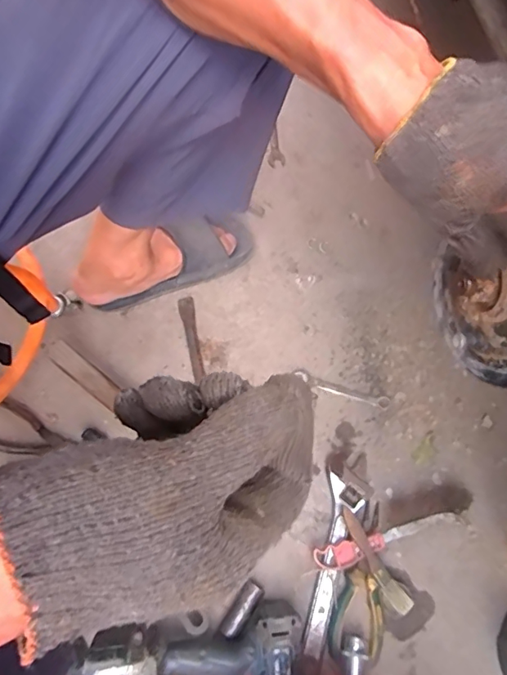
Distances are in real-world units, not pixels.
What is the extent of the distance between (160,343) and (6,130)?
38.2 centimetres

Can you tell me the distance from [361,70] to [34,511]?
294mm

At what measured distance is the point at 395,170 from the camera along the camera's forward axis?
310 mm

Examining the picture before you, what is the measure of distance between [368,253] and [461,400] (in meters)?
0.270

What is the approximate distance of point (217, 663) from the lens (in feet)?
1.800

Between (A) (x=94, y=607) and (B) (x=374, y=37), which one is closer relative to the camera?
(A) (x=94, y=607)

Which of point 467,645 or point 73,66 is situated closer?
point 73,66

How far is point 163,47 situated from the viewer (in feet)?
1.284

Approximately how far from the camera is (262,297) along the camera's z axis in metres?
0.757

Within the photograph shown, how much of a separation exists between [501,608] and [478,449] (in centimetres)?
20.7

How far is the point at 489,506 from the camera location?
0.675m

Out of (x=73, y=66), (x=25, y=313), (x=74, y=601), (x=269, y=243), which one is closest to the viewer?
(x=74, y=601)

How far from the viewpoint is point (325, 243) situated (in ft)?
2.645

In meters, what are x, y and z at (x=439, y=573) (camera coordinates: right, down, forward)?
(0.251, 0.318, 0.658)

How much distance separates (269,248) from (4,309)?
15.74 inches

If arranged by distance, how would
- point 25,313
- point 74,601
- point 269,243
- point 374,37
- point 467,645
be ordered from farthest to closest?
1. point 269,243
2. point 467,645
3. point 25,313
4. point 374,37
5. point 74,601

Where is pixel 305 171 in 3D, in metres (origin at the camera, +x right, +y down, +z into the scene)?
(0.091, -0.292, 0.856)

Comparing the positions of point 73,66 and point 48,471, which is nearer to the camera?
point 48,471

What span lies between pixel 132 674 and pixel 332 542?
27.9cm

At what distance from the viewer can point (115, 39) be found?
1.272 feet

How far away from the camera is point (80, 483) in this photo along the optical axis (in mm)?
157

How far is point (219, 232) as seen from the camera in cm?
76.6

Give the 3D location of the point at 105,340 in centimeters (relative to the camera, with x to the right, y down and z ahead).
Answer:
(-22.1, 0.4, 73.1)
